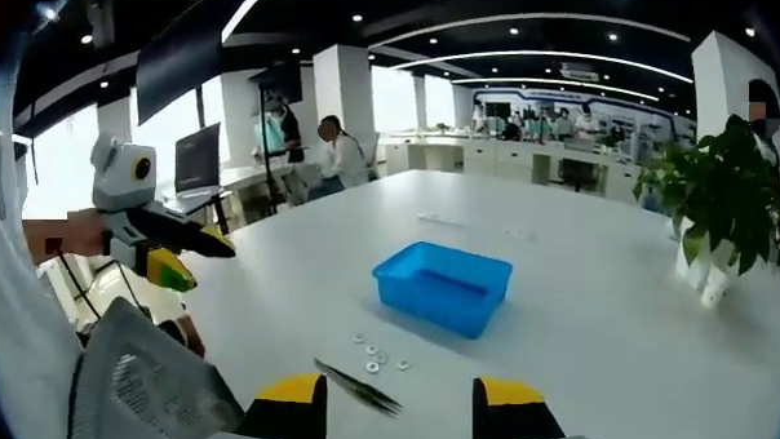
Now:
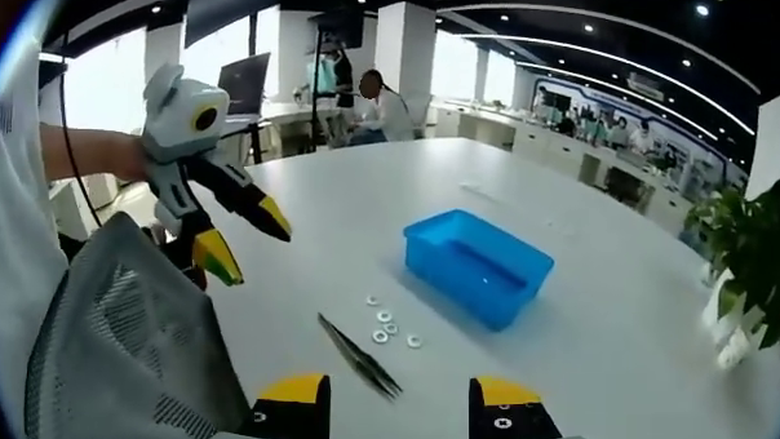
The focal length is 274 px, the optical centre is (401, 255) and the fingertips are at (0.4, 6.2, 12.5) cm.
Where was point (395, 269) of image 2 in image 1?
[372, 306]
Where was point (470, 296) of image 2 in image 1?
[443, 314]
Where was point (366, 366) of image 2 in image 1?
[365, 393]
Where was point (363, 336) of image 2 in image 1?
[358, 369]
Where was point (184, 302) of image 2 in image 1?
[191, 371]
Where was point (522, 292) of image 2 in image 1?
[488, 300]
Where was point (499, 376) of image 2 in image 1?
[495, 376]
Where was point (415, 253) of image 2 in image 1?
[387, 289]
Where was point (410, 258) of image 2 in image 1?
[383, 295]
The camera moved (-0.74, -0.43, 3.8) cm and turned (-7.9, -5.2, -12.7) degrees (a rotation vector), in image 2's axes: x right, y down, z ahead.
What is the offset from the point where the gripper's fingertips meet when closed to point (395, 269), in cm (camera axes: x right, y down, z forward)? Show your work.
Same point in image 1: (372, 306)
Lens distortion: small
With the camera's turn undone = (372, 306) rotated by (7.9, 5.2, 12.7) degrees = (391, 263)
Disparity in y = 263 - 269 = -6 px, too small to triangulate
Depth by eye ≈ 35.5 cm
Right of the camera = (x - centre x) × depth / focal length = (395 - 401) × 35.5 / 274 = -0.8 cm
Down from the camera = (y - centre y) × depth / focal length = (269 - 255) × 35.5 / 274 = 1.8 cm
Offset = (right, down, depth) - fingertips = (-0.8, 1.8, 35.5) - (0.4, 6.2, 12.5) = (-1.2, -4.4, 23.0) cm
Is that point where the fingertips would close? no
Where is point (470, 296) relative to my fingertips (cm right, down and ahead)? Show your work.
Same point in image 1: (443, 314)
Lens distortion: too large to triangulate
Depth by eye ≈ 29.1 cm
Right of the camera ≈ 7.6 cm
Down from the camera ≈ 4.5 cm
Offset = (right, down, depth) - fingertips = (7.6, 4.5, 29.1) - (0.4, 6.2, 12.5) = (7.2, -1.7, 16.6) cm
Is that point where the fingertips would close? no
